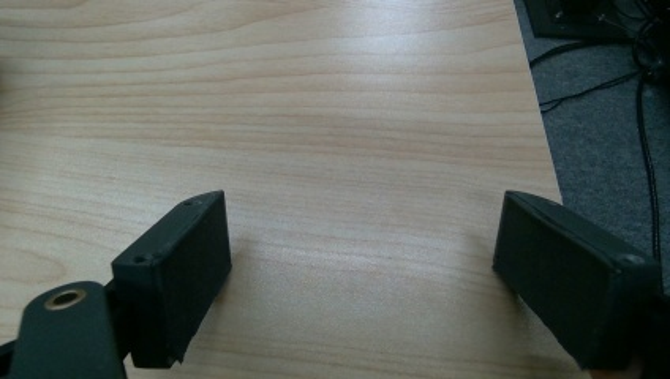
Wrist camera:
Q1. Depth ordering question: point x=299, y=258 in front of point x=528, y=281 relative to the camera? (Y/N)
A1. N

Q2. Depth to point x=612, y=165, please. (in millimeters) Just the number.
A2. 887

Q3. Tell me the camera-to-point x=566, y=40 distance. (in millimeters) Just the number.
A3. 1116

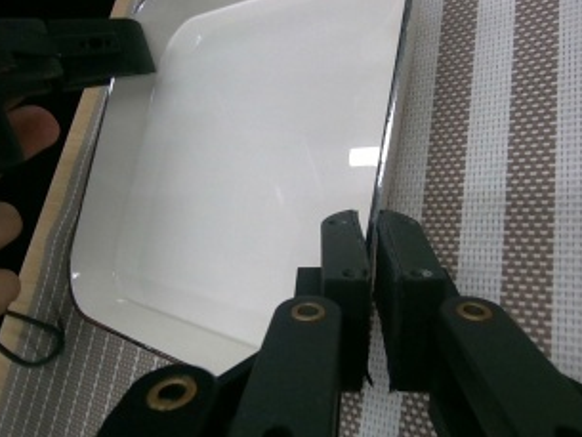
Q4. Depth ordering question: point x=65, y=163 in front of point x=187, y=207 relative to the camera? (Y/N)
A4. N

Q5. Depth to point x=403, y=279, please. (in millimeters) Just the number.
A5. 71

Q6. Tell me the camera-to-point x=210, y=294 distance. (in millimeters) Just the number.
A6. 162

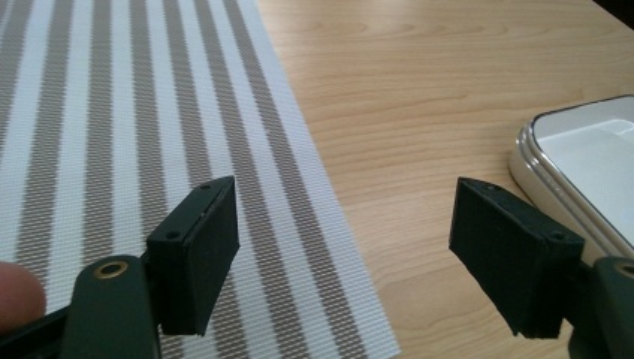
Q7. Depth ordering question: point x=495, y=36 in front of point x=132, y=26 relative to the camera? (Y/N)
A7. N

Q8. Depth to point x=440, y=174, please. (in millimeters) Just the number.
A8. 197

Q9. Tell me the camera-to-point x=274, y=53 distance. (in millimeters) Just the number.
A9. 232

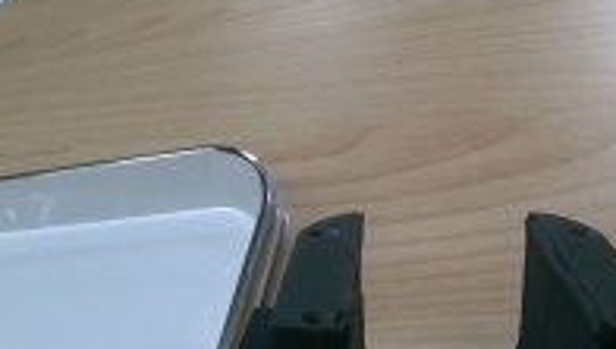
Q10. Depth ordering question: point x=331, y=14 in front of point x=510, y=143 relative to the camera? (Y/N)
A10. N

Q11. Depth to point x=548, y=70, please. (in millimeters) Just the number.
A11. 225

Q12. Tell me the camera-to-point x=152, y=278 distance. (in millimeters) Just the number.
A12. 208

